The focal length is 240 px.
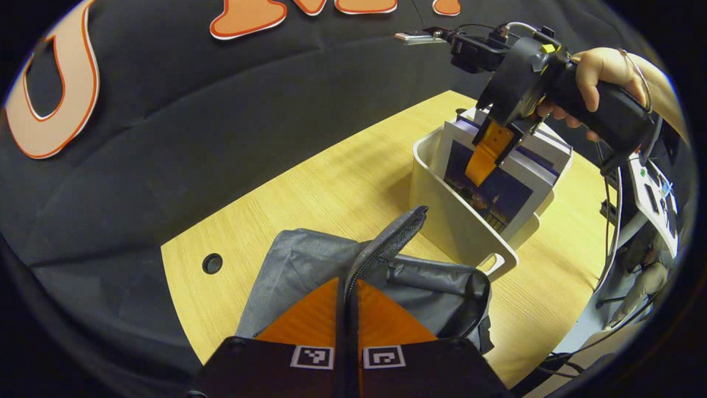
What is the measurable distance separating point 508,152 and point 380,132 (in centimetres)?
51.0

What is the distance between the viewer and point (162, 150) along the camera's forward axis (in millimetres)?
296

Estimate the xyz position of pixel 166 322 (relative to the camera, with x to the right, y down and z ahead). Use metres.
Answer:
(-0.473, 0.374, 0.377)

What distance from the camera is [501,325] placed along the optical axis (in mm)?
291

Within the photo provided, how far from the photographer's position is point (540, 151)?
24.6 centimetres

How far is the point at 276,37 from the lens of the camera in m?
0.276

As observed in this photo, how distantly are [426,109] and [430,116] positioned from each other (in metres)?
0.045

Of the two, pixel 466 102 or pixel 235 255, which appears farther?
pixel 466 102

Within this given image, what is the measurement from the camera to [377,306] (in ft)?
0.356

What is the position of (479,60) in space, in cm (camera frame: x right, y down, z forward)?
(12.8, -15.3, 16.9)

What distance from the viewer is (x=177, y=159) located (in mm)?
333

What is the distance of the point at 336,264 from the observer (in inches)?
15.14

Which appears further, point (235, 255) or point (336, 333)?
point (235, 255)

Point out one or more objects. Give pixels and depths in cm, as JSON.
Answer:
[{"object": "grey schoolbag", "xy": [305, 266], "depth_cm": 38.0}]

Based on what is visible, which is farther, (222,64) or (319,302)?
(222,64)

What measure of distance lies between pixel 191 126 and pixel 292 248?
0.304 metres

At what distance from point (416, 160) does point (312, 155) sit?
34.2 cm

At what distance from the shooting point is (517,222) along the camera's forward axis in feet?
0.850
